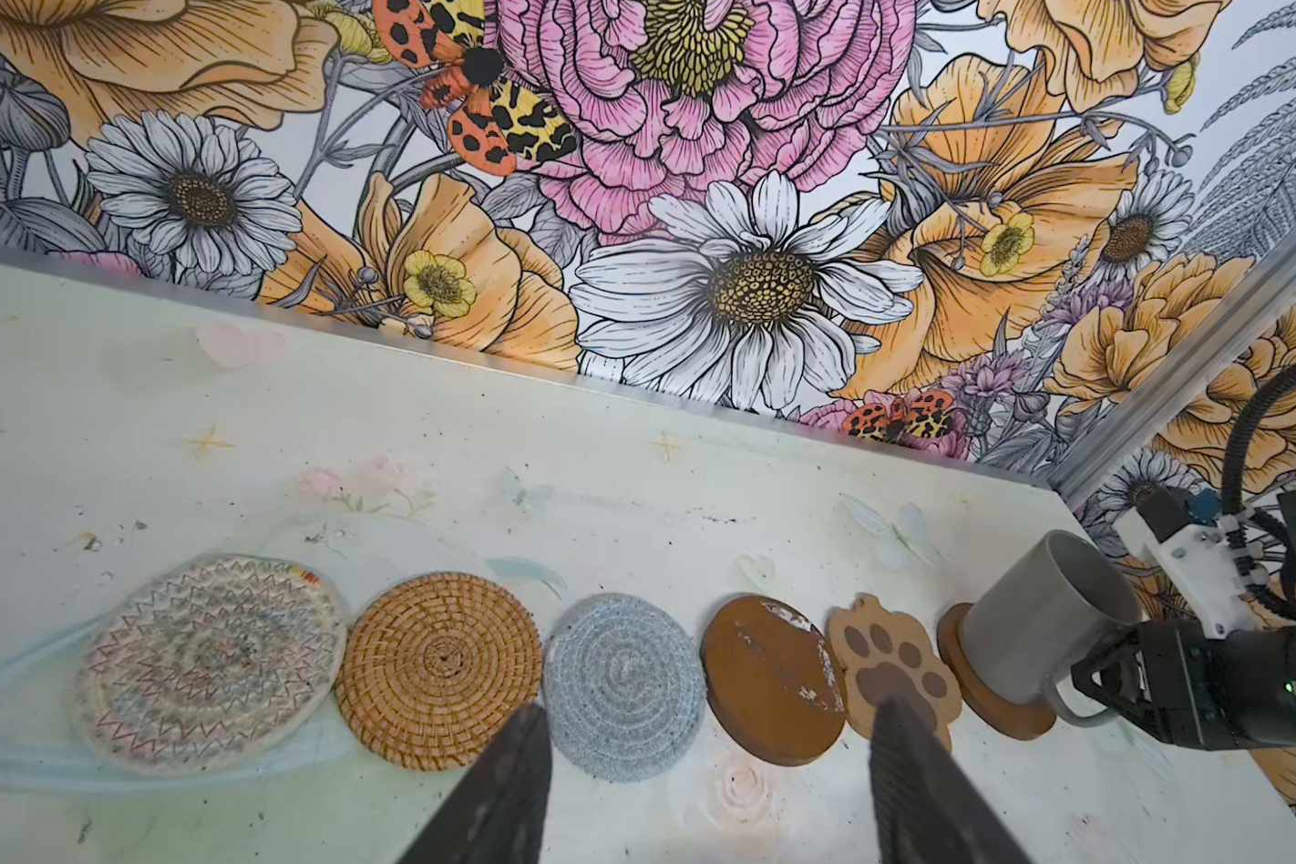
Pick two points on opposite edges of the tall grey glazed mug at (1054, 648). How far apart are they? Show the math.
True size ≈ 12.9 cm
Opposite edges: (1005, 698), (1124, 580)
Apparent size = √((1124 − 1005)² + (698 − 580)²) = 168 px
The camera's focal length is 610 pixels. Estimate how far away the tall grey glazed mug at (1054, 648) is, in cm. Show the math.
Distance = focal length × true size ÷ apparent size = 610 × 12.9 ÷ 168 = 46.8 cm
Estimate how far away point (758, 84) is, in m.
0.483
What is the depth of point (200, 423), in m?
0.394
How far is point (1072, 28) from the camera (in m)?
0.506
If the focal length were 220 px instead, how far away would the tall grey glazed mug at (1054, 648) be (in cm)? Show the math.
Distance = focal length × true size ÷ apparent size = 220 × 12.9 ÷ 168 = 16.9 cm
